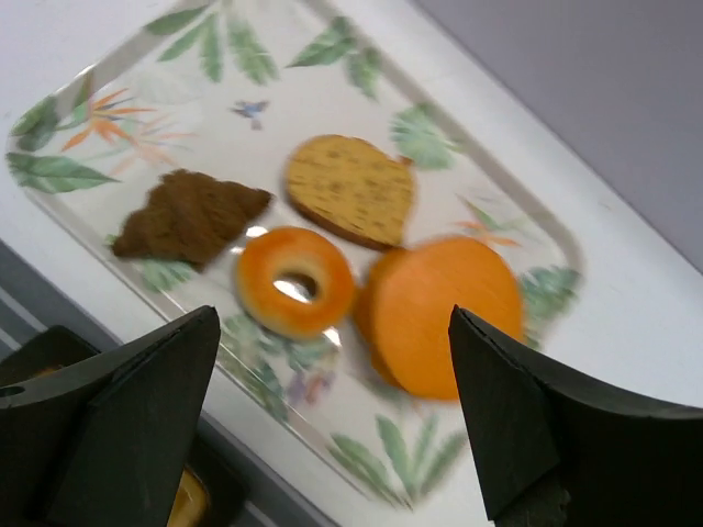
Determine if the end effector, advanced 10 centimeters along its pointing direction, would still be short of the bread. Return a boolean. True
Check whether the leaf-printed tray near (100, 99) sits less than 20 centimeters away from the jaw tips. Return a boolean. False
Robot, how far forward along the gripper's axis is the glazed donut from your fingertips? (Unit: centimetres) Reply in plain English. Moving straight along its axis, the tool tip reaches the level of the glazed donut after 12.6 centimeters.
fingertips to the dark croissant, forward component along the approach axis only? (Unit: centimetres) Reply in plain English. Along the gripper's pointing direction, the dark croissant lies ahead of the fingertips by 13.9 centimeters.
